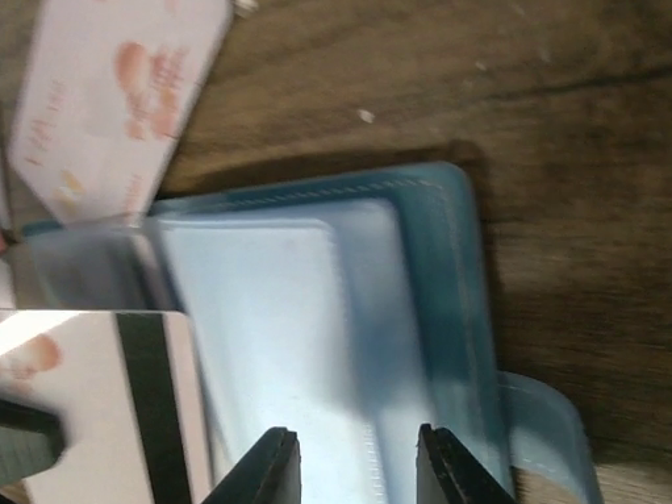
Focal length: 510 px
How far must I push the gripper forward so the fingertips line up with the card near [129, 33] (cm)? About 6.1 cm
